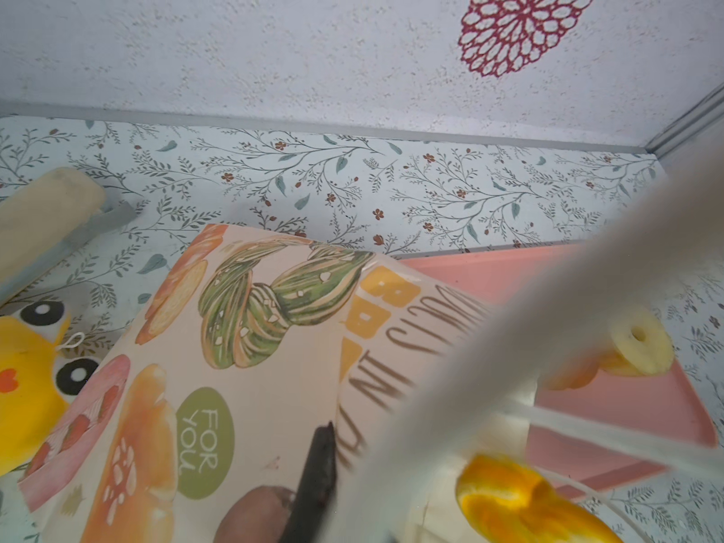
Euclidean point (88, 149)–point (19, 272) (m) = 0.181
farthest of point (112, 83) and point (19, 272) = point (112, 83)
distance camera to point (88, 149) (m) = 0.364
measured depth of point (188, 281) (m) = 0.177
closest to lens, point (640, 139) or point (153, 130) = point (153, 130)
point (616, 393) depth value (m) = 0.411
